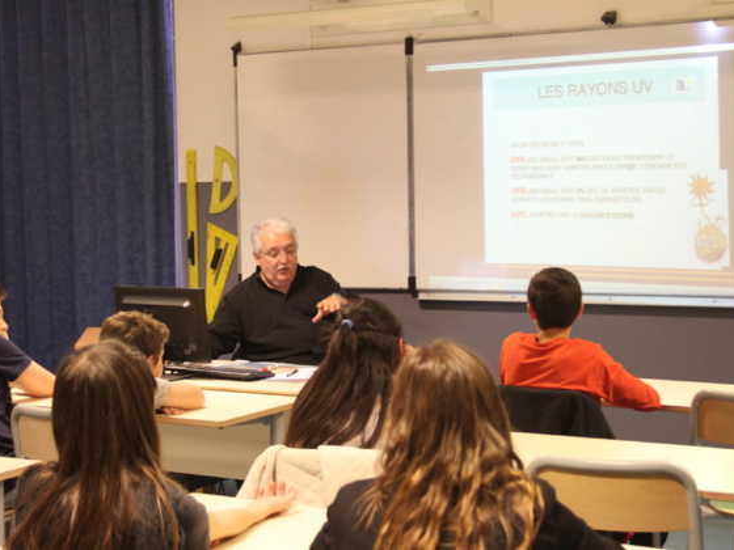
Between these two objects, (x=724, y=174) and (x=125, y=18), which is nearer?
(x=724, y=174)

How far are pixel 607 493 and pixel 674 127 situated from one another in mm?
2933

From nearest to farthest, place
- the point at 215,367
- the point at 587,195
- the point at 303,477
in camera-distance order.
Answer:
the point at 303,477, the point at 215,367, the point at 587,195

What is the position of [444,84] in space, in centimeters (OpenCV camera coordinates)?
(43, -105, 482)

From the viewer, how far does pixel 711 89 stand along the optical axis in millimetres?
4311

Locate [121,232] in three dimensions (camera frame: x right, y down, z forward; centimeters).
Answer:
(-158, -27, 562)

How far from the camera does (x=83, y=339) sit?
4509 millimetres

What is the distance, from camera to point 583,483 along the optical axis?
192 centimetres

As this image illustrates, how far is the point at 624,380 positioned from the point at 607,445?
0.51m

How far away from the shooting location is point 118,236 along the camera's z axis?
18.5 ft

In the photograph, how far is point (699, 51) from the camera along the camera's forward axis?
4.31 meters

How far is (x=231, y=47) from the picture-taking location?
540 cm

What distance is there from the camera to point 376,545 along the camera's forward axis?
1279 millimetres

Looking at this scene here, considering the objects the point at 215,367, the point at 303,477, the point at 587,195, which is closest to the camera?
the point at 303,477

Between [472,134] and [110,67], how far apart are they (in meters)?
2.47

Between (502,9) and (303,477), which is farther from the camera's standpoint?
(502,9)

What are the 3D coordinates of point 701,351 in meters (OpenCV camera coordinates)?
(1.68, 0.38, 4.38)

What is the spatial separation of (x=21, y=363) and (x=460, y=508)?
7.56 ft

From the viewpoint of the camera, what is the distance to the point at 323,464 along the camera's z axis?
5.80 ft

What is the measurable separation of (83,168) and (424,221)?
7.79ft

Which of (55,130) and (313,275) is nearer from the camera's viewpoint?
(313,275)

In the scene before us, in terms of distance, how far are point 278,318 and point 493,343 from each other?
1.30m

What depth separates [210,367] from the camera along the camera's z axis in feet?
12.0
